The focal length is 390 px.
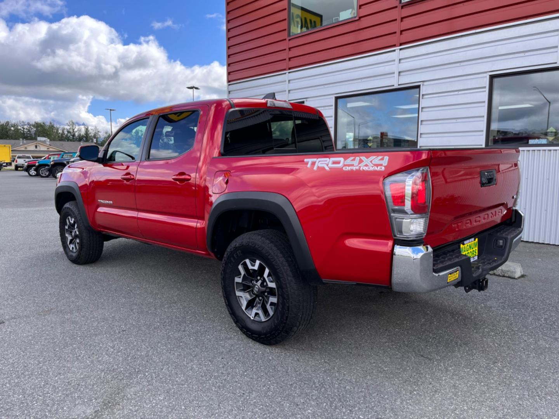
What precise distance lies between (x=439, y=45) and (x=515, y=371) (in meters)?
5.46

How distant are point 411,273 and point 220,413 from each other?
4.33 feet

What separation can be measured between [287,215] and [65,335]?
79.1 inches

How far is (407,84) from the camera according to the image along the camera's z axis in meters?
6.84

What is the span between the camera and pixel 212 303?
12.4 ft

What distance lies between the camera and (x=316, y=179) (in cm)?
254

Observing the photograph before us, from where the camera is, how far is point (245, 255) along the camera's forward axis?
2961mm

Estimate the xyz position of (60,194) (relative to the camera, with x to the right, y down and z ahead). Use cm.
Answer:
(-297, -21, 533)

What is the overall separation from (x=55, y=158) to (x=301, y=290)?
2853 cm

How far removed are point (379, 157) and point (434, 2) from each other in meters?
5.46

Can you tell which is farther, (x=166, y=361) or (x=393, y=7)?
(x=393, y=7)

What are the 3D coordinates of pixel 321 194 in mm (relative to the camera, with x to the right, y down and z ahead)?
(270, -93, 2514)

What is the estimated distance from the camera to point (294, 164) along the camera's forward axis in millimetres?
2678

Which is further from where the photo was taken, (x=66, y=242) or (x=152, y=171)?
(x=66, y=242)

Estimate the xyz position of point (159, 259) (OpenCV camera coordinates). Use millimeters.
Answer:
(-1632, 683, 5336)

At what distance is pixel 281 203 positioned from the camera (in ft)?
8.91

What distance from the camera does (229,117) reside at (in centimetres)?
344

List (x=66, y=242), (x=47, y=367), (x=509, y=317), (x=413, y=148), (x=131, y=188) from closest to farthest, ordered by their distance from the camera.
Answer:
(x=413, y=148) < (x=47, y=367) < (x=509, y=317) < (x=131, y=188) < (x=66, y=242)

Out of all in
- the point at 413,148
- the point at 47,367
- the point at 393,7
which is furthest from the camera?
the point at 393,7

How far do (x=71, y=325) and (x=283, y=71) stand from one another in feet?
23.5

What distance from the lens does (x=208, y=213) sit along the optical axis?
3242mm

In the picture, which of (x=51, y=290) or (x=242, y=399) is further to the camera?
(x=51, y=290)

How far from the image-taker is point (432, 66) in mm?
6504
